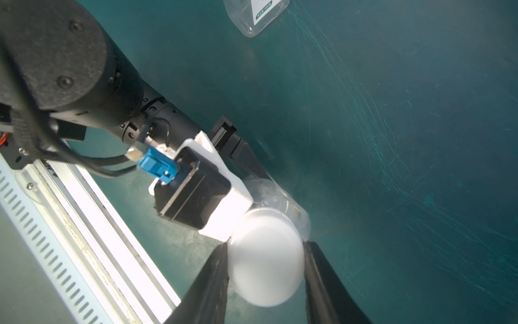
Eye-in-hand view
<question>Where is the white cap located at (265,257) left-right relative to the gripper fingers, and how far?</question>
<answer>Right by 0.1 inches</answer>
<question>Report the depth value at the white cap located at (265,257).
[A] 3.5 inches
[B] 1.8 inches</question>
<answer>A</answer>
